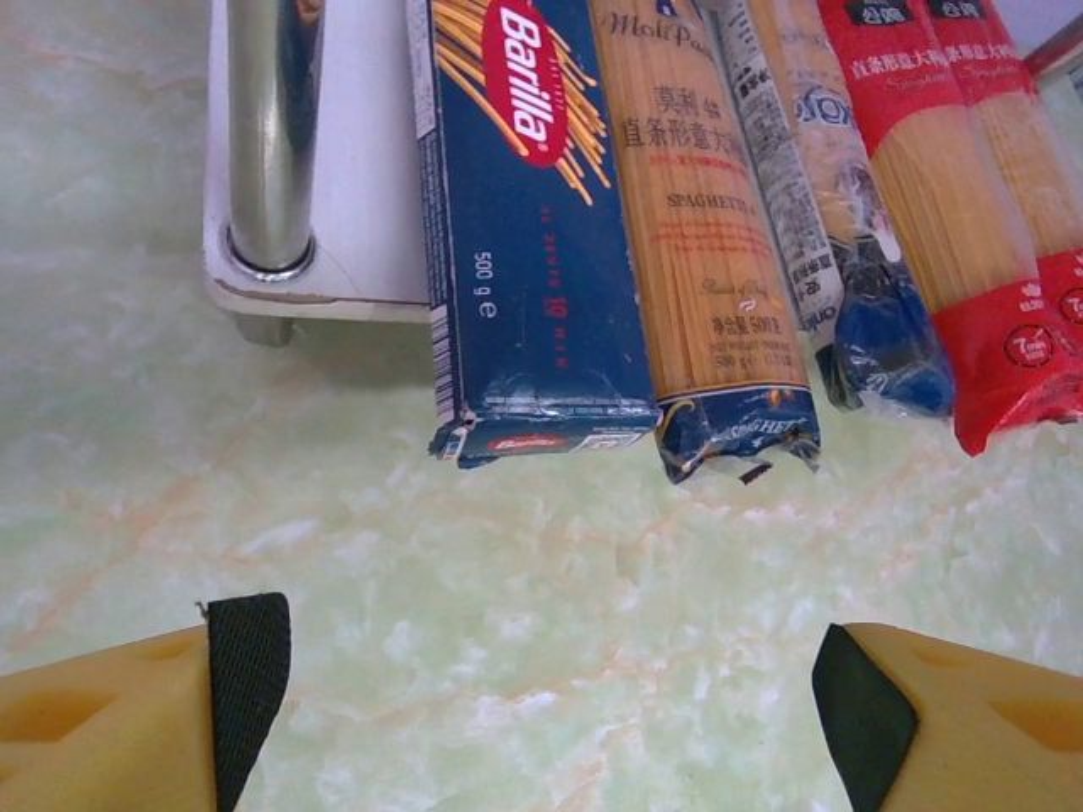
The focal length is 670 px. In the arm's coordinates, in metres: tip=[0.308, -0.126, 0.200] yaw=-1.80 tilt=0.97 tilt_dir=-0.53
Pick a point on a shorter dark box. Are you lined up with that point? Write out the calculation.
Shorter dark box: at (538, 288)
Where the gripper would land if it went straight down: (356, 654)
Gap right in the image: about 0.029 m
Gap up in the image: about 0.109 m
Image right, in the arm's axes = (cos(yaw), sin(yaw)) = (cos(-1.80), sin(-1.80)) = (-0.227, -0.974)
Image up, in the arm's axes = (-sin(yaw), cos(yaw)) = (0.974, -0.227)
Move = gap right * image right + gap up * image up = 0.029 * (-0.227, -0.974) + 0.109 * (0.974, -0.227) = (0.100, -0.053) m
Target = tip + move = (0.308, -0.126) + (0.100, -0.053) = (0.408, -0.179) m
Distance to move = sqrt(0.100^2 + (-0.053)^2) = 0.113 m
Lined up (within 0.02 m)? 0.113 >= 0.02, so no
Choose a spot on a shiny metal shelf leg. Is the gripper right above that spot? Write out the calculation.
Shiny metal shelf leg: at (271, 136)
Where the gripper would land if it went straight down: (356, 654)
Gap right in the image: about -0.054 m
Gap up in the image: about 0.114 m
Image right, in the arm's axes = (cos(yaw), sin(yaw)) = (cos(-1.80), sin(-1.80)) = (-0.227, -0.974)
Image up, in the arm's axes = (-sin(yaw), cos(yaw)) = (0.974, -0.227)
Move = gap right * image right + gap up * image up = -0.054 * (-0.227, -0.974) + 0.114 * (0.974, -0.227) = (0.123, 0.027) m
Target = tip + move = (0.308, -0.126) + (0.123, 0.027) = (0.431, -0.099) m
Distance to move = sqrt(0.123^2 + 0.027^2) = 0.126 m
Lined up (within 0.02 m)? 0.126 >= 0.02, so no
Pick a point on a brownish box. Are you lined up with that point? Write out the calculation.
Brownish box: at (694, 220)
Where the gripper would land if it went straight down: (356, 654)
Gap right in the image: about 0.101 m
Gap up in the image: about 0.166 m
Image right, in the arm's axes = (cos(yaw), sin(yaw)) = (cos(-1.80), sin(-1.80)) = (-0.227, -0.974)
Image up, in the arm's axes = (-sin(yaw), cos(yaw)) = (0.974, -0.227)
Move = gap right * image right + gap up * image up = 0.101 * (-0.227, -0.974) + 0.166 * (0.974, -0.227) = (0.139, -0.136) m
Target = tip + move = (0.308, -0.126) + (0.139, -0.136) = (0.447, -0.262) m
Distance to move = sqrt(0.139^2 + (-0.136)^2) = 0.194 m
Lined up (within 0.02 m)? 0.194 >= 0.02, so no
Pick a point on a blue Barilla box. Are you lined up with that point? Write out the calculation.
Blue Barilla box: at (525, 220)
Where the gripper would land if it went straight down: (356, 654)
Gap right in the image: about 0.023 m
Gap up in the image: about 0.134 m
Image right, in the arm's axes = (cos(yaw), sin(yaw)) = (cos(-1.80), sin(-1.80)) = (-0.227, -0.974)
Image up, in the arm's axes = (-sin(yaw), cos(yaw)) = (0.974, -0.227)
Move = gap right * image right + gap up * image up = 0.023 * (-0.227, -0.974) + 0.134 * (0.974, -0.227) = (0.125, -0.053) m
Target = tip + move = (0.308, -0.126) + (0.125, -0.053) = (0.433, -0.179) m
Distance to move = sqrt(0.125^2 + (-0.053)^2) = 0.136 m
Lined up (within 0.02 m)? 0.136 >= 0.02, so no
